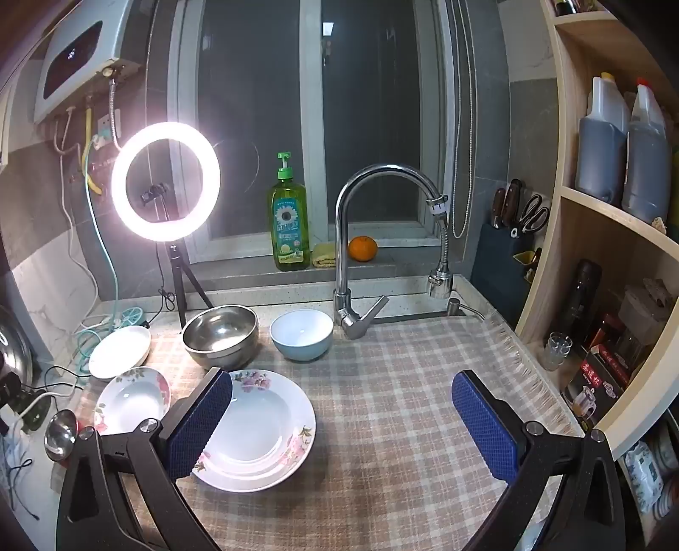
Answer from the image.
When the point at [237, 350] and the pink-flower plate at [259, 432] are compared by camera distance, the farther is the point at [237, 350].
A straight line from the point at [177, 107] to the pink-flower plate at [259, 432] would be 30.9 in long.
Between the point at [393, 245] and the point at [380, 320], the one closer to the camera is the point at [380, 320].
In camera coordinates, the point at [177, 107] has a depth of 18.5 in.
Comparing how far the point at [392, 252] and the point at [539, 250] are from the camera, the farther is the point at [392, 252].
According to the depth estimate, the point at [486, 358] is 17.1 in from the camera.
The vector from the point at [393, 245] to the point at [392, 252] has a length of 1.8 in.
